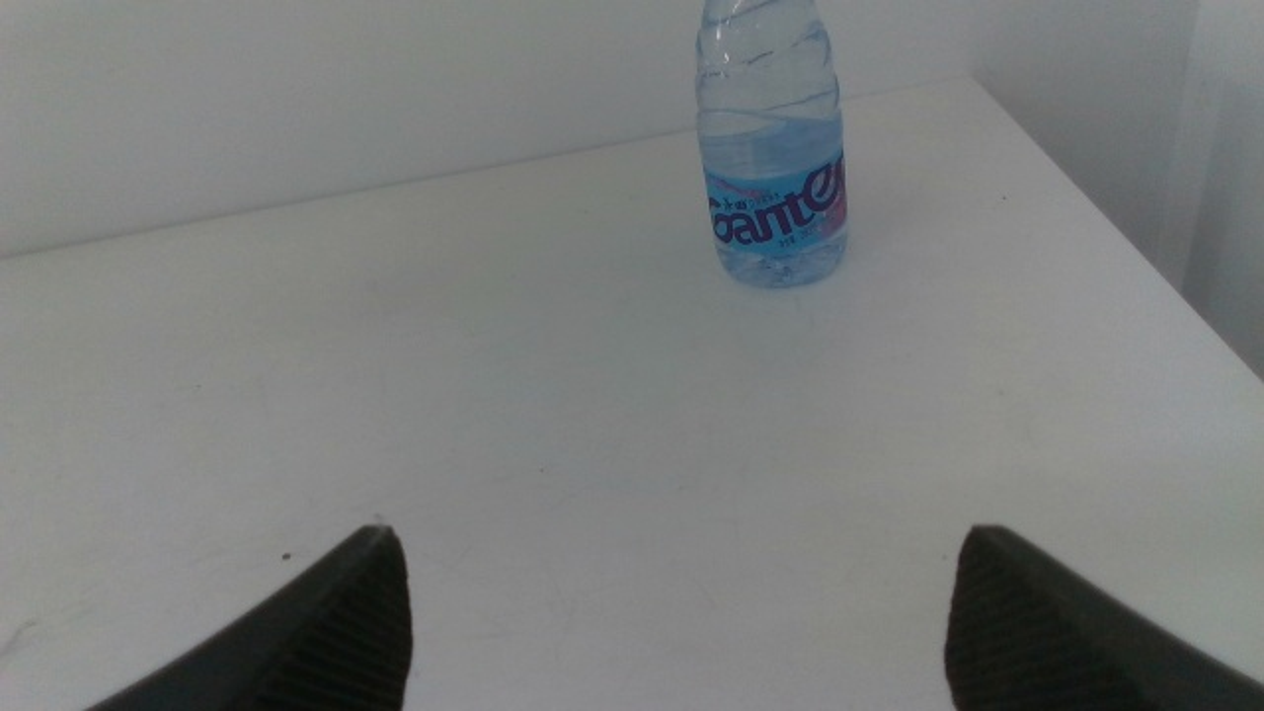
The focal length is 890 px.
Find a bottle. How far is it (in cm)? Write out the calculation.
Pixel: (771, 117)
Edges: (700, 145), (840, 137)
Apparent size = √((840 - 700)² + (145 - 137)²) = 140 px
Physical size ≈ 6.1 cm
Depth = focal length × physical size / apparent size = 890 × 6.1 / 140 = 38.8 cm
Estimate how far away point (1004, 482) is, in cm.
31.1
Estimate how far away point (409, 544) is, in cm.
34.0
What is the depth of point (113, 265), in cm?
59.3
